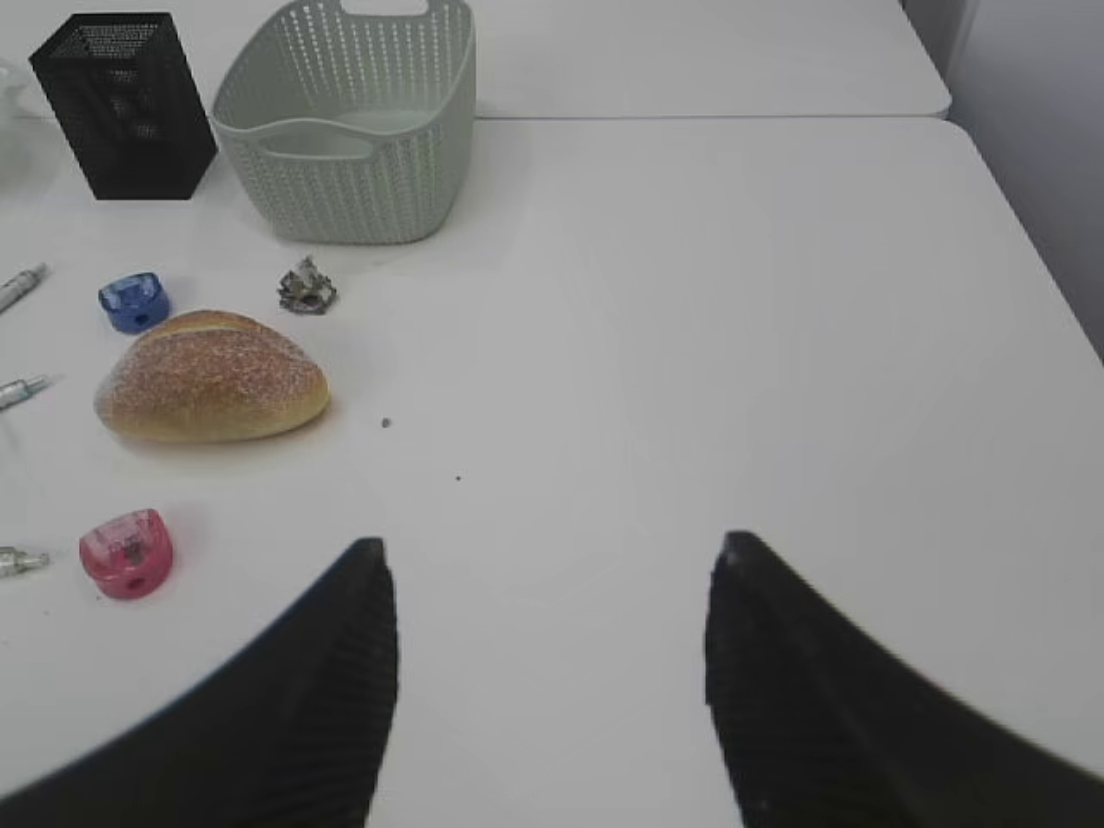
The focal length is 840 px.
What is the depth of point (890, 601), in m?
0.39
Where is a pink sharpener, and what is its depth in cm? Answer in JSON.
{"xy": [125, 552], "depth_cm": 39.8}
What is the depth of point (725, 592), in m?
0.11
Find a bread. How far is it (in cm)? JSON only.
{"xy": [213, 378], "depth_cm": 42.2}
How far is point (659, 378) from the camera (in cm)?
49.3
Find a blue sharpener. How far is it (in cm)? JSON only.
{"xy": [135, 301], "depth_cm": 52.4}
